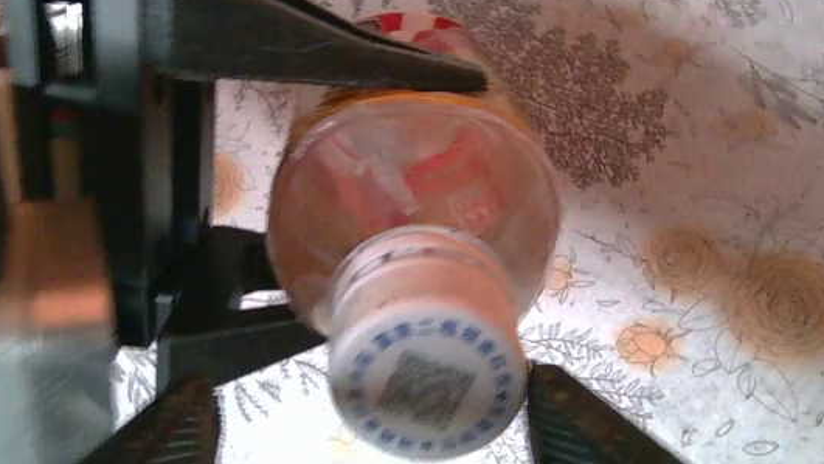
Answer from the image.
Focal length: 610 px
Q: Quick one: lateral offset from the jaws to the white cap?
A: 0.3 inches right
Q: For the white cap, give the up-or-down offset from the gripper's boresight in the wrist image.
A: 0.5 inches up
